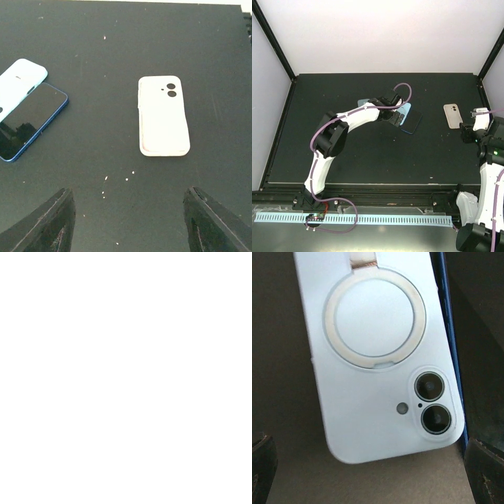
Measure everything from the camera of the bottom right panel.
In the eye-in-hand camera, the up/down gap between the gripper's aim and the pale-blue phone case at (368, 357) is 34 millimetres up.
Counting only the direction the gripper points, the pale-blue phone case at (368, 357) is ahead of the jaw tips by 33 millimetres.
